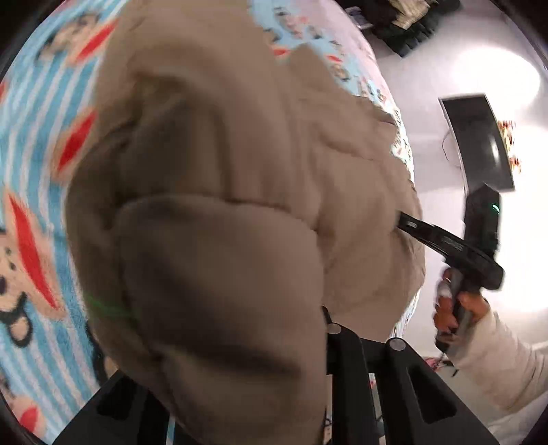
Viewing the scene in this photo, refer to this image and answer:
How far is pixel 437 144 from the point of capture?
1128 millimetres

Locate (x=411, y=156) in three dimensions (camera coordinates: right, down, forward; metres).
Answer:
(0.552, -0.315, 0.691)

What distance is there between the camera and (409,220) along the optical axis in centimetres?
19.5

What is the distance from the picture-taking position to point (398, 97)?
124.5 cm

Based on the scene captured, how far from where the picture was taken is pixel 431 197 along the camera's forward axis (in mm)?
1224

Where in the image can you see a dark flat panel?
(480, 144)

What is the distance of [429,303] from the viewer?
126.9cm

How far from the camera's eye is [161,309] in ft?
0.17

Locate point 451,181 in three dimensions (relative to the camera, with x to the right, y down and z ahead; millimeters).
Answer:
(1273, -381, 1105)

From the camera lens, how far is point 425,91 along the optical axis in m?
1.08

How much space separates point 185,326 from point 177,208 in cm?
3.3

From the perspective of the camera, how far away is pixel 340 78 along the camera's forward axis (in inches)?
12.64

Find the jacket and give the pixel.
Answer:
[223, 205]

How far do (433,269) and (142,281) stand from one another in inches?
67.55

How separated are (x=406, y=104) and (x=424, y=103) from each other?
16.1 cm
